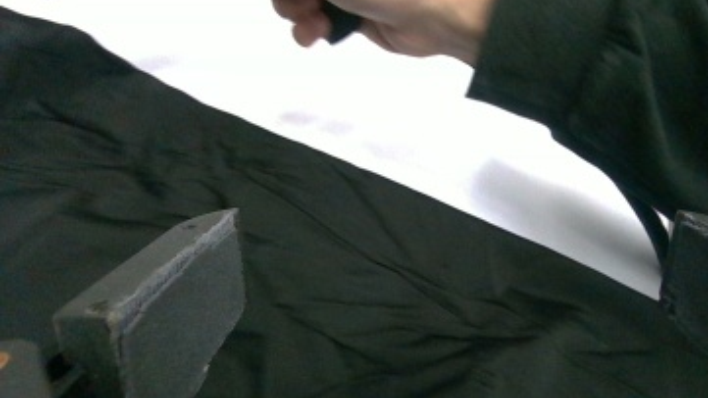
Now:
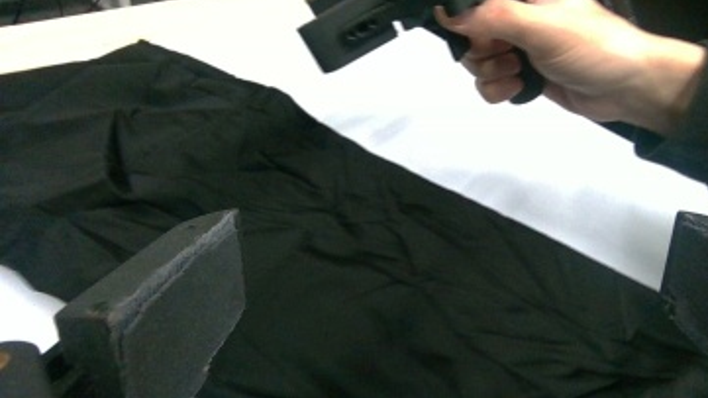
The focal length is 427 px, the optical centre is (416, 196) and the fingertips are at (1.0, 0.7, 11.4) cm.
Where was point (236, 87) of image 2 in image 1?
[11, 23]
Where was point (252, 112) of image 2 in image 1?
[30, 54]
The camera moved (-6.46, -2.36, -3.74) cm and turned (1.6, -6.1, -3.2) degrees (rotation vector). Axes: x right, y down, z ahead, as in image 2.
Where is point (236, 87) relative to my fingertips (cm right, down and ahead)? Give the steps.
In image 1: (11, 23)
Lens distortion: small
Corrected for the turn = (11, 23) rotated by (-1.6, 6.1, 3.2) degrees = (102, 32)
Parallax in x = 102 - 236 = -134 px
Pixels from centre = 102 - 416 = -314 px
Depth = (focal length × move right - pixels from centre × move ahead) / parallax = (427 × (-6.46) - (-314) × (-3.74)) / (-134) = (-2758.42 - 1174.36) / (-134) = -3932.78 / (-134) = 29.3 cm
Right of the camera = (x - centre x) × depth / focal length = (236 - 416) × 29.3 / 427 = -12.4 cm
Down from the camera = (y - centre y) × depth / focal length = (87 - 196) × 29.3 / 427 = -7.5 cm
Offset = (right, down, depth) - fingertips = (-12.4, -7.5, 29.3) - (1.0, 0.7, 11.4) = (-13.4, -8.2, 17.9) cm
Would closing now pinch that exact spot? no
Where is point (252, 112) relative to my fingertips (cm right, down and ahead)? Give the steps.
In image 1: (30, 54)
Lens distortion: small
Corrected for the turn = (30, 54) rotated by (-1.6, 6.1, 3.2) degrees = (116, 60)
Parallax in x = 116 - 252 = -136 px
Pixels from centre = 116 - 416 = -300 px
Depth = (focal length × move right - pixels from centre × move ahead) / parallax = (427 × (-6.46) - (-300) × (-3.74)) / (-136) = (-2758.42 - 1122) / (-136) = -3880.42 / (-136) = 28.5 cm
Right of the camera = (x - centre x) × depth / focal length = (252 - 416) × 28.5 / 427 = -10.9 cm
Down from the camera = (y - centre y) × depth / focal length = (112 - 196) × 28.5 / 427 = -5.6 cm
Offset = (right, down, depth) - fingertips = (-10.9, -5.6, 28.5) - (1.0, 0.7, 11.4) = (-11.9, -6.3, 17.1) cm
Would closing now pinch that exact spot? no
